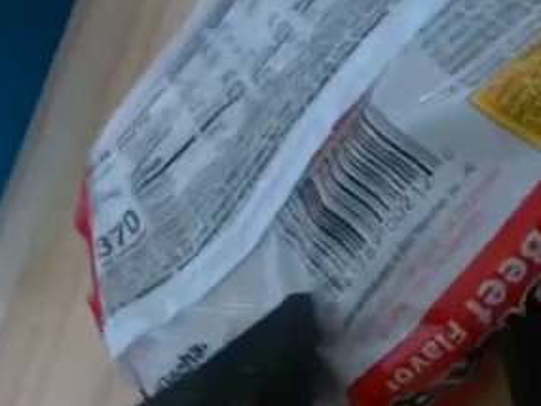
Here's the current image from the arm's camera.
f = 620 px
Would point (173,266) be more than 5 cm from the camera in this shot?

Yep.

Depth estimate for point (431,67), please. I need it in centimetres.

8.5 cm.

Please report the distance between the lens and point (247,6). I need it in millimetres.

122 mm.

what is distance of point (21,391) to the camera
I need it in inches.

7.2 in.

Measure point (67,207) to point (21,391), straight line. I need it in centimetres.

6.0 cm.

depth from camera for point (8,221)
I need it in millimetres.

237 mm.

